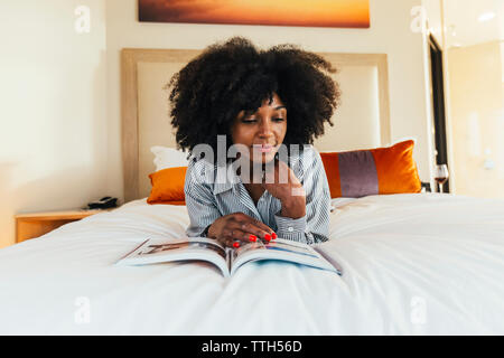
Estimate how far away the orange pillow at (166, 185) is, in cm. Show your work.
Endpoints: (146, 199), (184, 199)
Actual size ≈ 22.0 cm
Apparent size = 184 - 146 = 38 px
Focal length ≈ 350 px
Distance = focal length · actual size / apparent size = 350 · 22.0 / 38 = 202.6 cm
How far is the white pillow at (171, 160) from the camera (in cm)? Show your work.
Endpoints: (152, 160), (188, 160)
Actual size ≈ 24.3 cm
Apparent size = 188 - 152 = 36 px
Distance = focal length · actual size / apparent size = 350 · 24.3 / 36 = 236.2 cm
